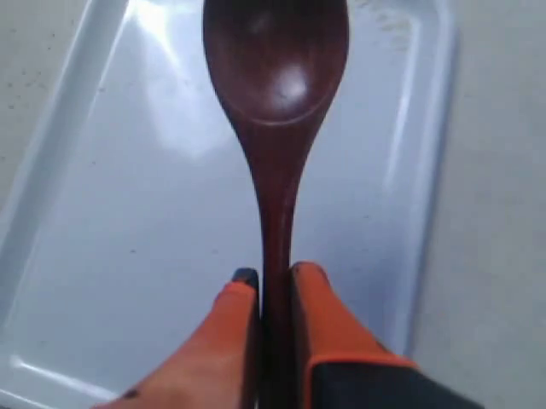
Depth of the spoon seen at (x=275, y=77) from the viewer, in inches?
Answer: About 4.3 in.
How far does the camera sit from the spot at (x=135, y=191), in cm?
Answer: That's 21.8 cm.
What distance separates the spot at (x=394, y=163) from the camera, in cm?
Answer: It's 21.3 cm away.
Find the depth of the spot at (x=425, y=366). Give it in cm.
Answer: I'd estimate 19.4 cm.
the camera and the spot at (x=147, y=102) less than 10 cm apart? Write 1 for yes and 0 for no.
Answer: 0
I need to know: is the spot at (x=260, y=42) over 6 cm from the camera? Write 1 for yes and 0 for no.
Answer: 1
